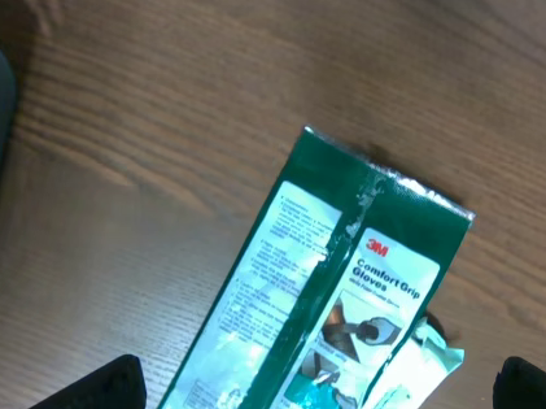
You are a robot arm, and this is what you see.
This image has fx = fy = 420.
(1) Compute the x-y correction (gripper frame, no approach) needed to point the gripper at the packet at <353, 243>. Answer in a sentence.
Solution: The in-plane displacement from the gripper axis to the packet at <353, 243> amounts to 26 mm right and 66 mm down.
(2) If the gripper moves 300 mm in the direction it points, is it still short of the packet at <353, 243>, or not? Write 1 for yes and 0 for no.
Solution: 0
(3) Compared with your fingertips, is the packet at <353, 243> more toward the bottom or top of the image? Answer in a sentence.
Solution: The packet at <353, 243> is nearer the top of the image than the fingertips.
